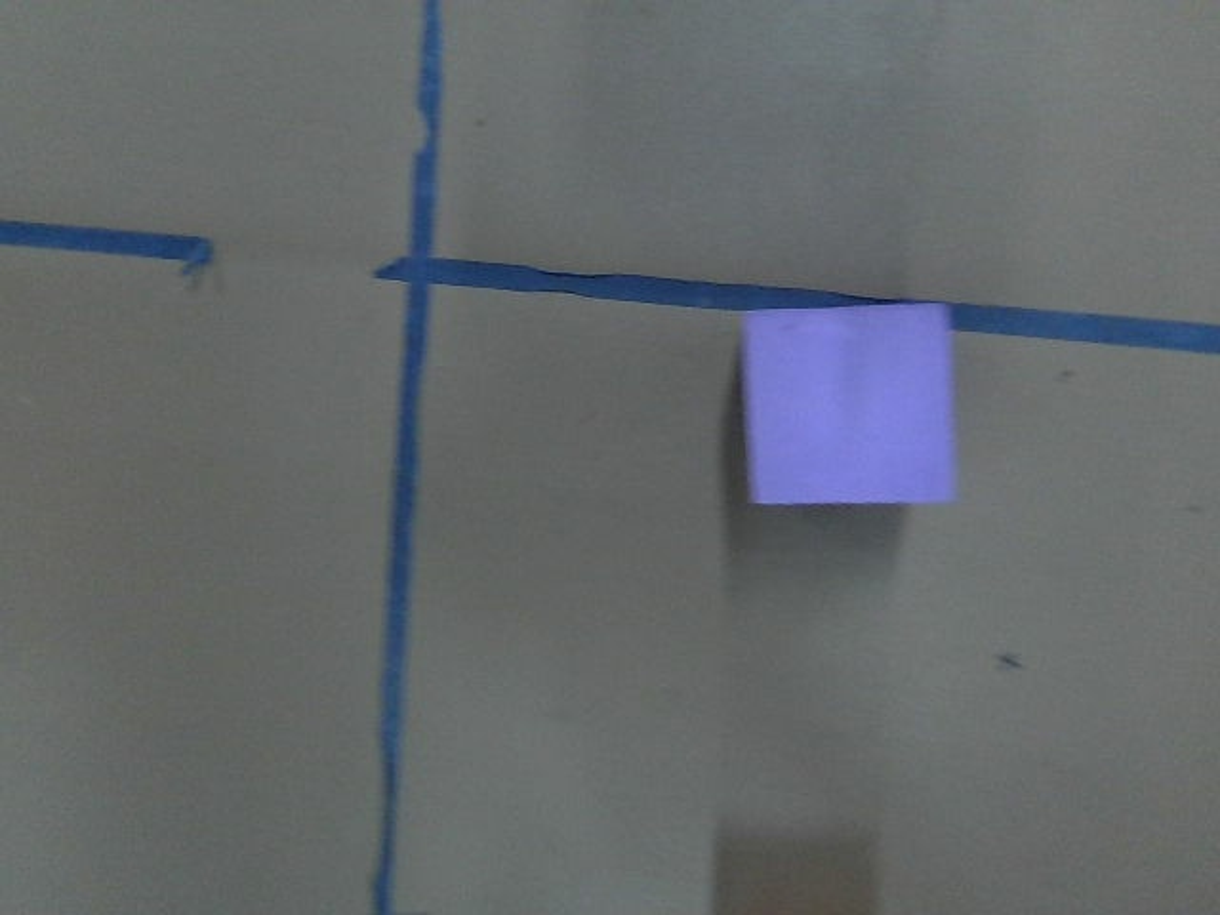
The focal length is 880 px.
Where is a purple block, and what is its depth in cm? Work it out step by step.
Position in the image: (849, 386)
Edges: (746, 407), (952, 402)
Apparent size = √((952 - 746)² + (407 - 402)²) = 206 px
Actual size ≈ 6.1 cm
Distance = focal length × actual size / apparent size = 880 × 6.1 / 206 = 26.1 cm
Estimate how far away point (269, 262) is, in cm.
35.2
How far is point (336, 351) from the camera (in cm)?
35.1
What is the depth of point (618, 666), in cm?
34.6
